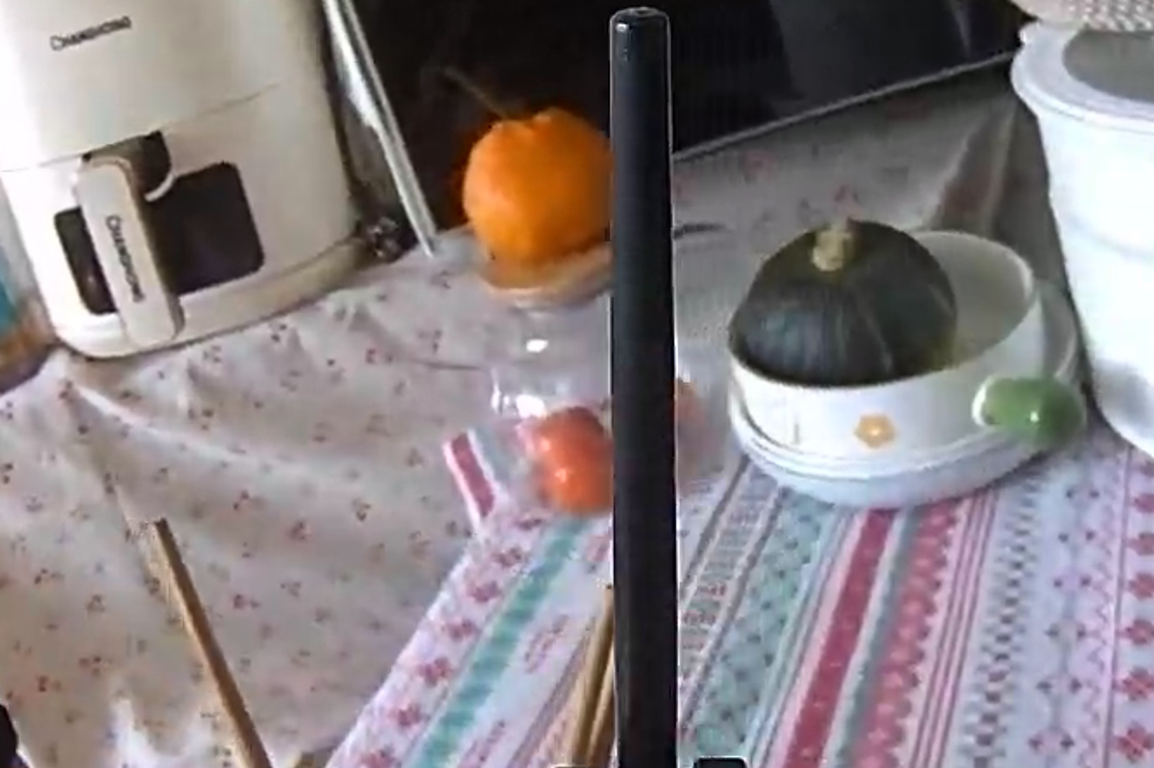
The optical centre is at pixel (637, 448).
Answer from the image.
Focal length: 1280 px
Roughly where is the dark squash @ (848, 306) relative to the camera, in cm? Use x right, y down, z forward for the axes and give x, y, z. 9.3, -6.6, 57.9
